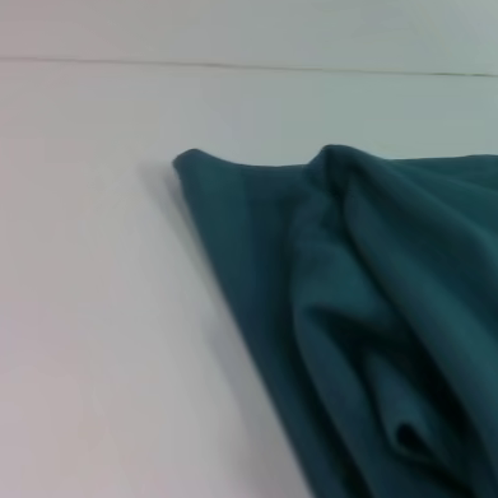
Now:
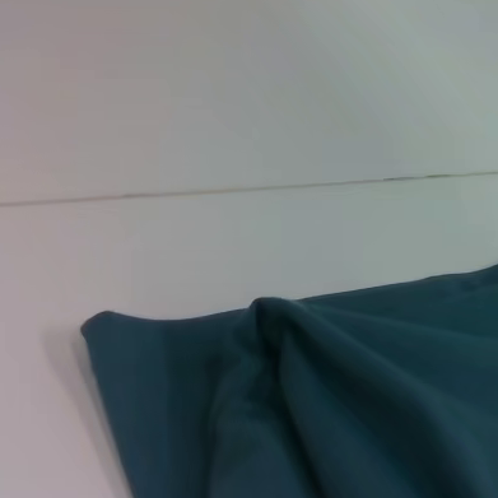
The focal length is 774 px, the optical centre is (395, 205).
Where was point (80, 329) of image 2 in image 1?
[172, 163]
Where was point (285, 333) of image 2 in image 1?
[351, 175]
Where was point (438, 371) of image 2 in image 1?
[481, 221]
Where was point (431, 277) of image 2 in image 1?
[472, 155]
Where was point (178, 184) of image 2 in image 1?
[245, 59]
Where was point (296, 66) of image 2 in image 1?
out of view
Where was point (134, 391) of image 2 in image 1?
[220, 214]
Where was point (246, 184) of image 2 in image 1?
[305, 64]
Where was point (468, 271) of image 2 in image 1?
out of view
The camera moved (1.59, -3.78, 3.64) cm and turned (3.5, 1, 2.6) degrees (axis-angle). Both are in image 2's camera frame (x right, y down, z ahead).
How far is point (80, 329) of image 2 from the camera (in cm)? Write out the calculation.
Match in image 1: (172, 163)
Lens distortion: small
Corrected for the turn = (172, 163) rotated by (-3.5, -1, -2.6) degrees = (157, 221)
Parallax in y = 221 − 329 = -108 px
Pixels from centre = 221 − 205 = 16 px
Depth = (focal length × move down − pixels from centre × move ahead) ÷ parallax = (774 × (-3.78) − 16 × 3.64) ÷ (-108) = (-2925.72 − 58.24) ÷ (-108) = -2983.96 ÷ (-108) = 27.6 cm
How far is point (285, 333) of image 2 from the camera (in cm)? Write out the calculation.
Match in image 1: (351, 175)
Lens distortion: small
Corrected for the turn = (351, 175) rotated by (-3.5, -1, -2.6) degrees = (337, 225)
Parallax in y = 225 − 333 = -108 px
Pixels from centre = 225 − 205 = 20 px
Depth = (focal length × move down − pixels from centre × move ahead) ÷ parallax = (774 × (-3.78) − 20 × 3.64) ÷ (-108) = (-2925.72 − 72.8) ÷ (-108) = -2998.52 ÷ (-108) = 27.8 cm
